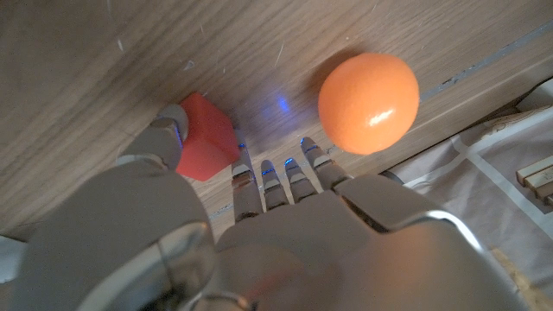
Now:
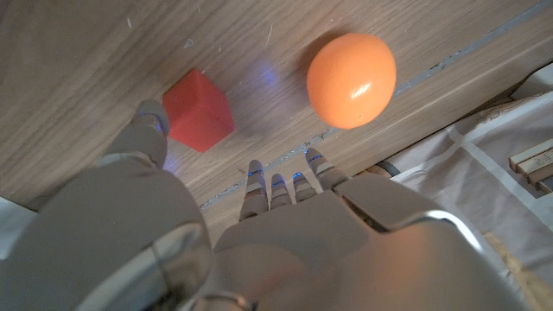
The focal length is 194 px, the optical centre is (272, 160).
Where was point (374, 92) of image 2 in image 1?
[395, 120]
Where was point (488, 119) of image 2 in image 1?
[494, 130]
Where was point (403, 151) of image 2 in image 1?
[407, 161]
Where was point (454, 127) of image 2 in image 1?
[458, 137]
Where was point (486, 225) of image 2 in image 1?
[492, 240]
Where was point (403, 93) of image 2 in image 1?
hidden
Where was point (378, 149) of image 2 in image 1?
[382, 161]
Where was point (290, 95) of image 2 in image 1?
[298, 114]
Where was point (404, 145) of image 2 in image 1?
[408, 155]
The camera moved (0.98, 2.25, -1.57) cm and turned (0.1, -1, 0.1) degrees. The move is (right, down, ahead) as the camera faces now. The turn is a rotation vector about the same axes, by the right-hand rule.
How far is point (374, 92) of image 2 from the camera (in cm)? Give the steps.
Match in image 1: (395, 120)
Lens distortion: small, but non-square pixels can throw off triangulation
Estimated depth ≈ 14.8 cm
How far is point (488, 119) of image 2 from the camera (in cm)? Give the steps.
Match in image 1: (494, 130)
Lens distortion: small
With the camera's turn undone = (494, 130) rotated by (-0.1, 1, -0.1) degrees = (502, 129)
Disparity in x = 502 - 488 = 14 px
Pixels from centre = 502 - 272 = 230 px
Depth = (focal length * move right - pixels from centre * move ahead) / disparity = (194 * 0.98 - 230 * (-1.57)) / 14 = (190.12 - (-361.1)) / 14 = 551.22 / 14 = 39.4 cm
